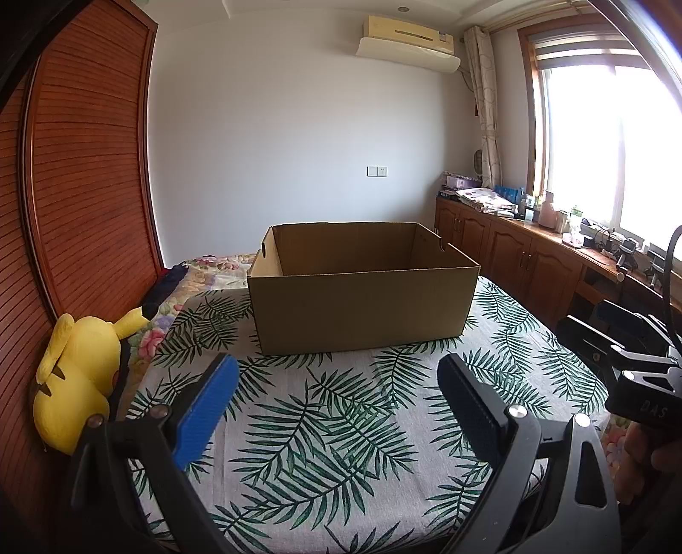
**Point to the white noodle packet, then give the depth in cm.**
Not in frame.

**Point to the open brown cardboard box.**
x=362, y=307

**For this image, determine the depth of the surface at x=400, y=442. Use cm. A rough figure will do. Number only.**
23

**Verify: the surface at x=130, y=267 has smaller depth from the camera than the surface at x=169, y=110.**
Yes.

